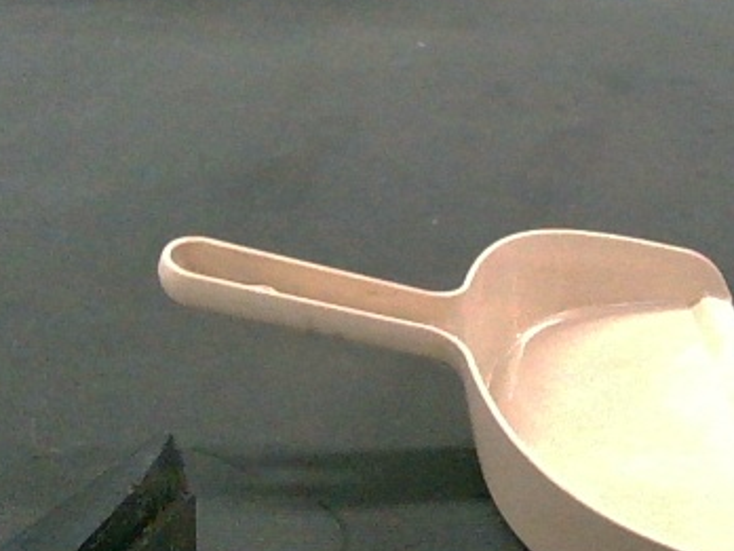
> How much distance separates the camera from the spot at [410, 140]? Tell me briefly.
It's roughly 75.3 centimeters from the lens.
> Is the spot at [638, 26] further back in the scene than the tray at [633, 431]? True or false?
true
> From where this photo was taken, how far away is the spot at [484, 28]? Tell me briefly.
It's about 108.5 centimeters away.
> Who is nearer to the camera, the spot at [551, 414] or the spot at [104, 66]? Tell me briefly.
Closer: the spot at [551, 414]
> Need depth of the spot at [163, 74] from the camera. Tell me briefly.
The camera is 92.7 centimeters from the spot at [163, 74].
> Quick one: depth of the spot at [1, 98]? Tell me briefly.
Estimated at 87.5 centimeters.
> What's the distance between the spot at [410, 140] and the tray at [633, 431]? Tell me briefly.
I'd say 41.7 centimeters.
